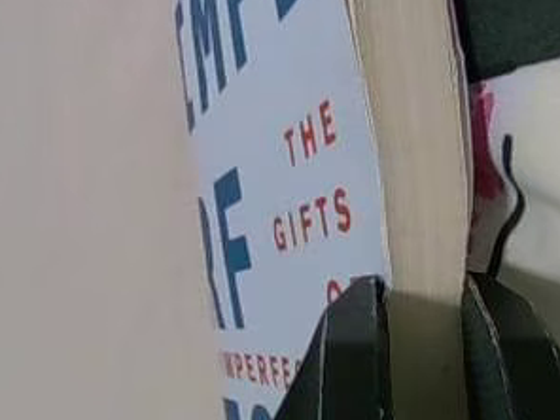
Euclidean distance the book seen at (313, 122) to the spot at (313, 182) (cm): 1
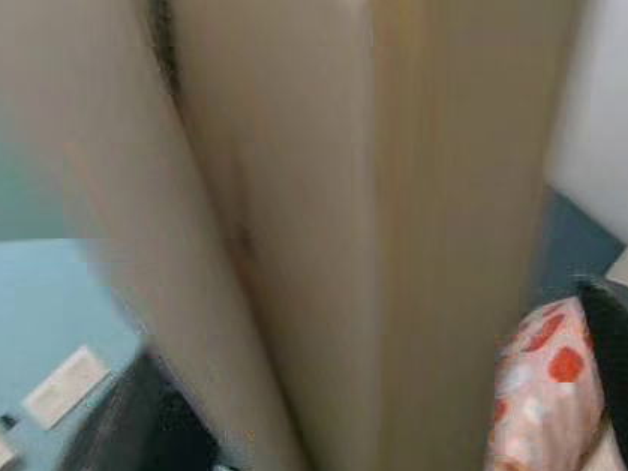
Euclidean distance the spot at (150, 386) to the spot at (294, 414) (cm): 2
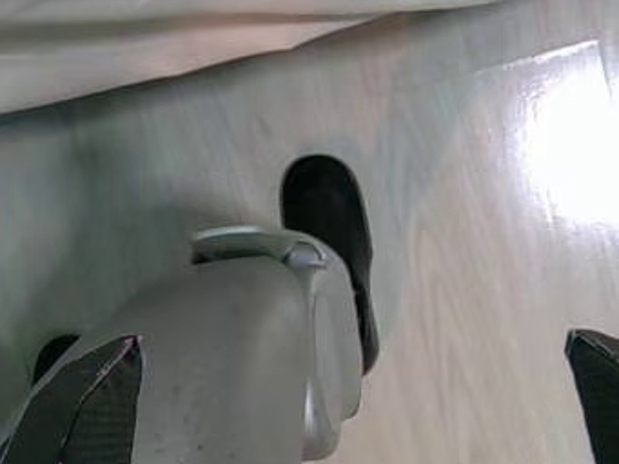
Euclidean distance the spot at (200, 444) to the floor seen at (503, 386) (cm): 50
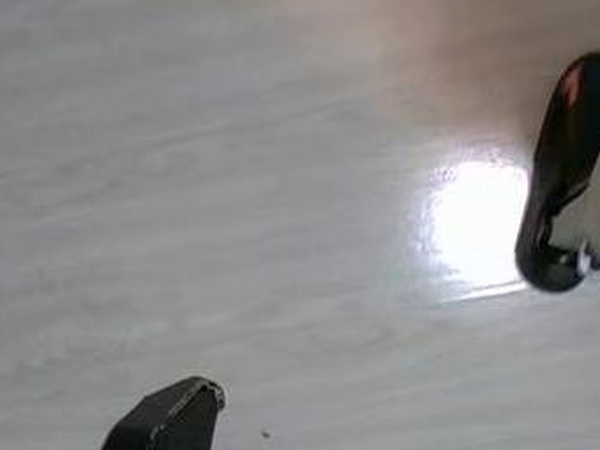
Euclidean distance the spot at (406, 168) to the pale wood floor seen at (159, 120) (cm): 21
